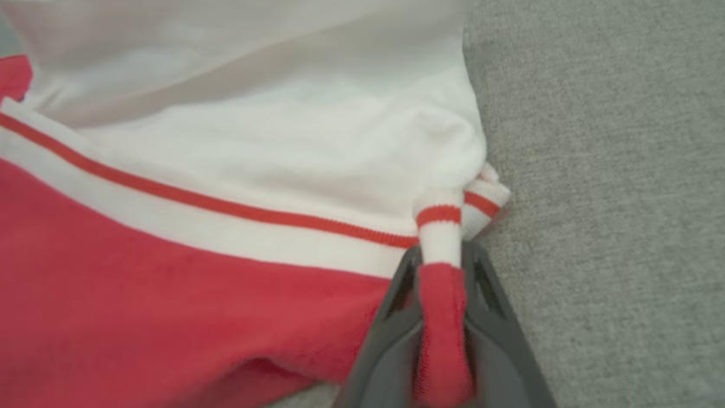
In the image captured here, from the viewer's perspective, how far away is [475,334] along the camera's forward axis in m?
0.07

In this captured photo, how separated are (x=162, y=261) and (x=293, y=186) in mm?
39

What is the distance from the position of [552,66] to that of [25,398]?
17.4cm

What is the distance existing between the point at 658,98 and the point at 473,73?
0.198ft

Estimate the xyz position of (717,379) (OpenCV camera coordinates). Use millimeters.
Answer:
(69, 34, 71)

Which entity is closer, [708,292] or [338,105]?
[708,292]

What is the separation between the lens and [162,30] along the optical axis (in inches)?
5.40

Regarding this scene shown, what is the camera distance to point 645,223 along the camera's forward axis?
9.5 cm

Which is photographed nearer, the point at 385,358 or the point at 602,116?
the point at 385,358

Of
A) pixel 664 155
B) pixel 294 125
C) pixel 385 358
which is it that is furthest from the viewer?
pixel 294 125

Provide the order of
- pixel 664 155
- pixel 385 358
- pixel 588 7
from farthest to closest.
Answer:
1. pixel 588 7
2. pixel 664 155
3. pixel 385 358

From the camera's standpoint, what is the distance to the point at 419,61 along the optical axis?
0.464 ft

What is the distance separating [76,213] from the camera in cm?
13.7

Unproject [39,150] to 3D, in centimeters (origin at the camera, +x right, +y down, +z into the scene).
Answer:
(-10.1, -1.6, 14.7)

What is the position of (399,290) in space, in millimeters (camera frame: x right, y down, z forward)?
(7, 17, 84)

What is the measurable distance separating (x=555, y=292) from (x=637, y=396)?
26 mm

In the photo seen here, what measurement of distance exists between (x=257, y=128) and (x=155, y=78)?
0.04 meters

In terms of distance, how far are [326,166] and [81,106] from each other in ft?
0.28

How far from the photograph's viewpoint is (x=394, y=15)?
0.434 feet

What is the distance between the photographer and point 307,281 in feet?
0.35

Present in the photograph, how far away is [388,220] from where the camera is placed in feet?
0.37

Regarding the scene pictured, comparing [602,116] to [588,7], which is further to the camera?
[588,7]

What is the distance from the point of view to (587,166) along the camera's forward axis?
11.0 cm
